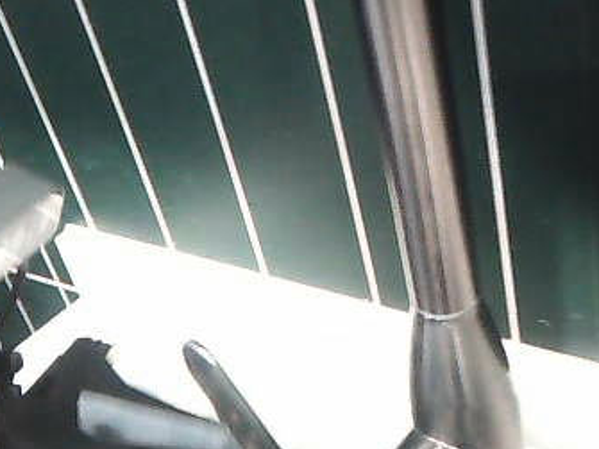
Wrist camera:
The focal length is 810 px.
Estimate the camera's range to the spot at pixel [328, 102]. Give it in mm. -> 378 mm
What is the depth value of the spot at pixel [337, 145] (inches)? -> 15.3 in
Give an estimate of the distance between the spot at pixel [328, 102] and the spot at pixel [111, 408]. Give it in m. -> 0.169 m
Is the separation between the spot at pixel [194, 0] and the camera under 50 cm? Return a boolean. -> True
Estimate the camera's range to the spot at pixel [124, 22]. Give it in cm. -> 43.9 cm
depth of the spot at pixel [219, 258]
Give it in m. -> 0.507 m
